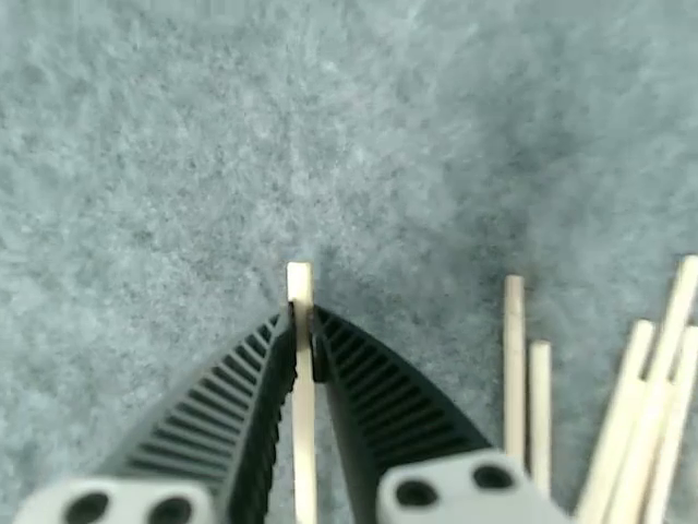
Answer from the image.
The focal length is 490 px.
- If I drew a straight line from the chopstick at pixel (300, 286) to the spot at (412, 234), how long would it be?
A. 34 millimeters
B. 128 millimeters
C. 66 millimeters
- A.
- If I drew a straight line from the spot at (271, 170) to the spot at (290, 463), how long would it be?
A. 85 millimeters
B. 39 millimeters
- A.
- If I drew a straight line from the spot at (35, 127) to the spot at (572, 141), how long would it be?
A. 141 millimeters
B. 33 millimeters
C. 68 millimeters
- A.
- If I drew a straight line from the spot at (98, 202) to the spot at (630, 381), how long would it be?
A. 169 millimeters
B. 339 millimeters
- A.
